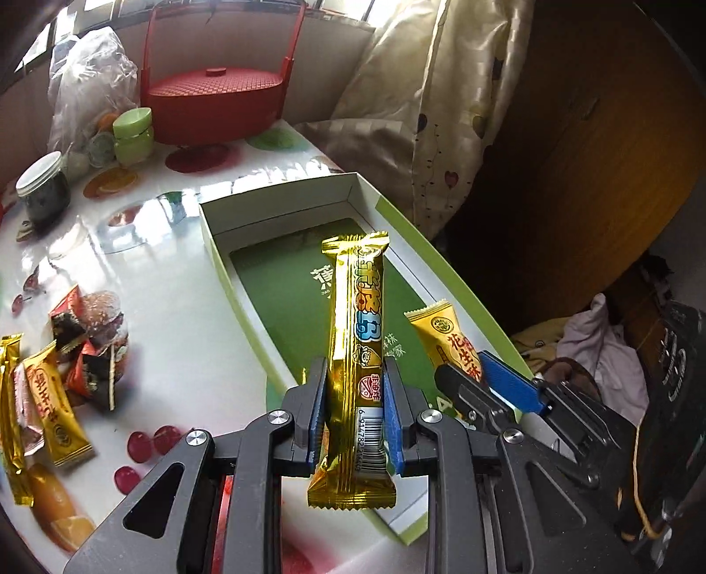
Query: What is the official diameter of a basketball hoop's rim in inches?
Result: 18 inches
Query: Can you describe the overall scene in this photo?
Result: A table with a fruit-patterned cover holds an open green and white box, several wrapped snacks, some jars and a red basket. Dark robotic grippers reach in from the bottom and right. A pale curtain and a brown wooden panel are in the background.
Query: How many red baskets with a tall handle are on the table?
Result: There is one red basket with a tall handle.
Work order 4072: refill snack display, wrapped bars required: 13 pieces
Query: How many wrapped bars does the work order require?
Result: 13 pieces
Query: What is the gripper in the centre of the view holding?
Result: It is holding a long snack bar in a shiny gold wrapper.
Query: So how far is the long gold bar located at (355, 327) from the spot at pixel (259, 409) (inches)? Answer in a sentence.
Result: Measured in 3D, the distance from the long gold bar located at (355, 327) to the spot at pixel (259, 409) is 3.2 inches.
